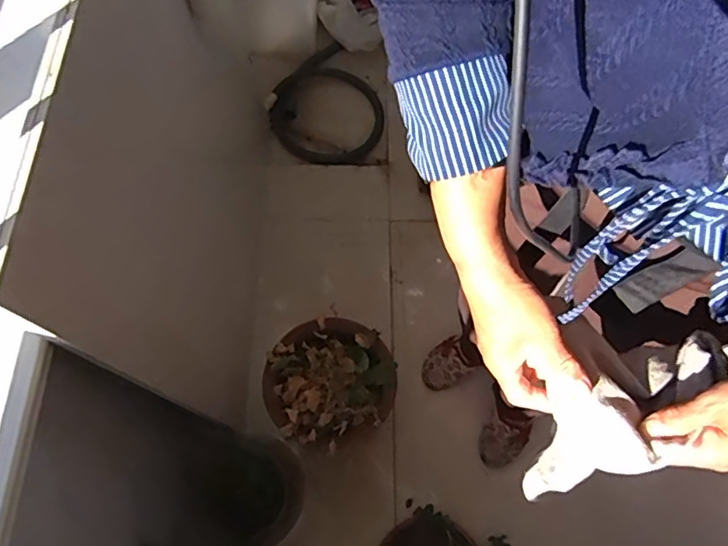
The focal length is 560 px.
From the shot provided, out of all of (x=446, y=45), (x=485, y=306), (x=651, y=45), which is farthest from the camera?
(x=485, y=306)

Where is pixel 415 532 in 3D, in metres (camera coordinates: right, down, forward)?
(0.098, 0.495, 1.064)

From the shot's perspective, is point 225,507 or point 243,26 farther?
point 243,26

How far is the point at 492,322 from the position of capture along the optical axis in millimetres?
408

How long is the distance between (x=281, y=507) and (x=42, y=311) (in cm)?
60.3

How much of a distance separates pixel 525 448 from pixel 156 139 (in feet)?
3.28

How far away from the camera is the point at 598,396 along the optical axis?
0.42 metres

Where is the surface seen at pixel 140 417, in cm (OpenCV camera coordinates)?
(-41.3, 26.8, 104.7)

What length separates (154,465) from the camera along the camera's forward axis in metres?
1.03

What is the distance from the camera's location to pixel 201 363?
1298mm

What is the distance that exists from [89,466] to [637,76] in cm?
103.3

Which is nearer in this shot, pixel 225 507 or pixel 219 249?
pixel 225 507

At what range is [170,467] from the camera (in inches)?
41.26

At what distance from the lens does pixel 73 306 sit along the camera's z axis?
3.795 feet

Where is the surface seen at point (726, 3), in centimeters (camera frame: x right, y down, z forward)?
(13.1, -9.7, 20.0)

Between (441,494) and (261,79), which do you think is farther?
(261,79)

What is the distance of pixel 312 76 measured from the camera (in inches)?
61.06

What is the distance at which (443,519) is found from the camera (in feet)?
3.54

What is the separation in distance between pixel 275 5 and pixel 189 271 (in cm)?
68.7

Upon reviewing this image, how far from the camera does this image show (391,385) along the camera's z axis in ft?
3.35

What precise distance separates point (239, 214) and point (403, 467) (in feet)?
2.36

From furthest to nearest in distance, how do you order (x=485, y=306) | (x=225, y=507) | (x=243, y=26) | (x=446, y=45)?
(x=243, y=26), (x=225, y=507), (x=485, y=306), (x=446, y=45)

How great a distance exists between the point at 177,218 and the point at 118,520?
63.8 centimetres
